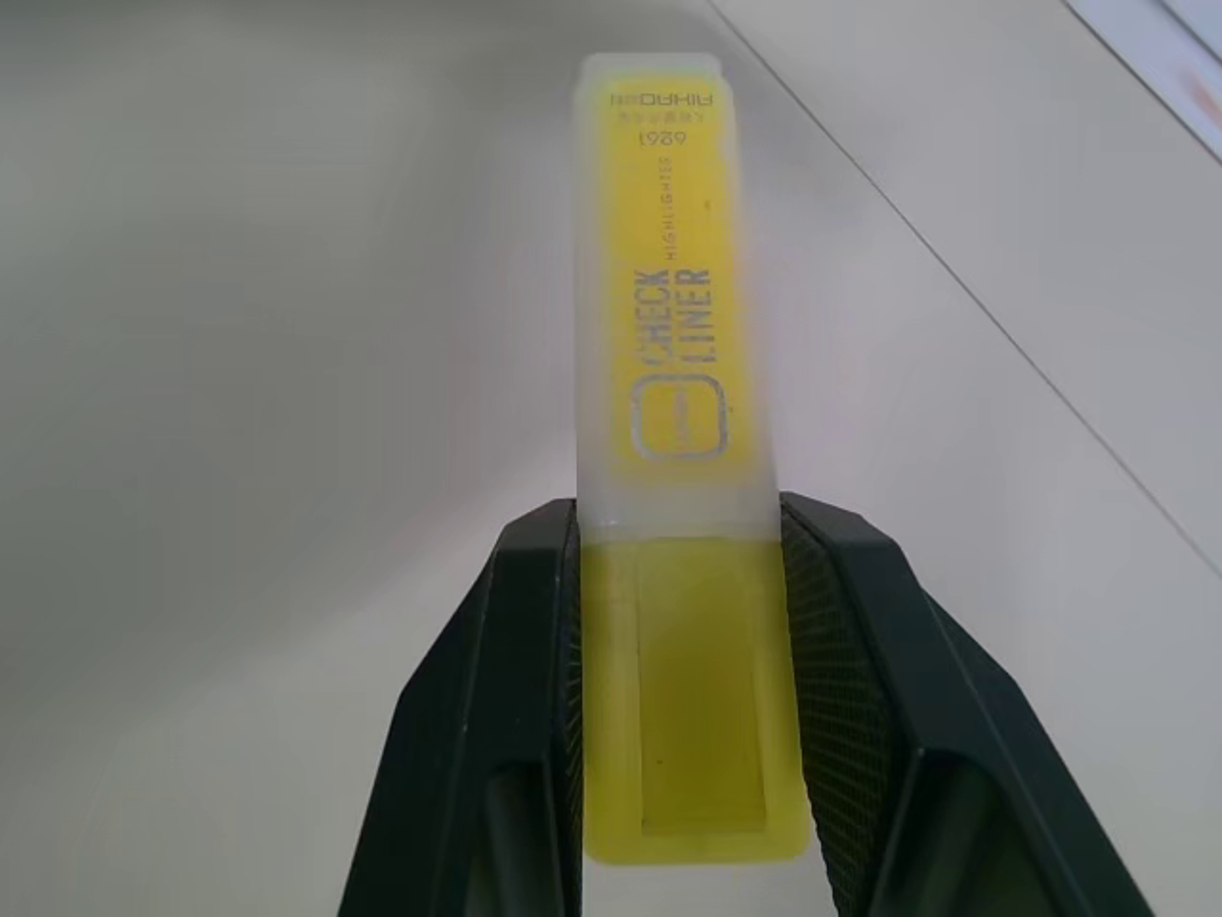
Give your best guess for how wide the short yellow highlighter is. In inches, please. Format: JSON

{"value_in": 0.9}

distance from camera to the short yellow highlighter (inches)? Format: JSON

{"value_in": 3.1}

